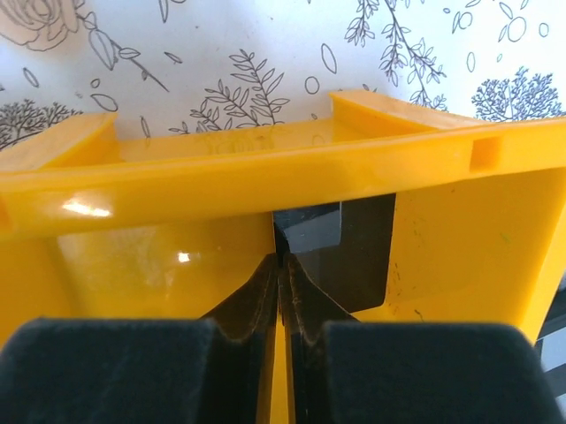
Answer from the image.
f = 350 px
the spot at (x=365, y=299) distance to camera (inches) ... 7.1
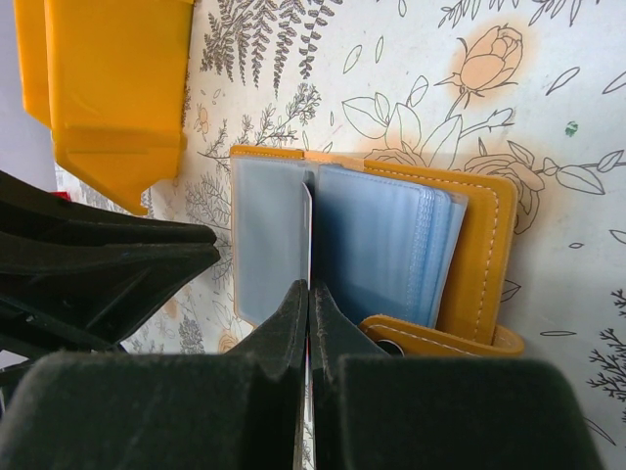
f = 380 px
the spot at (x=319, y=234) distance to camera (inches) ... 6.0
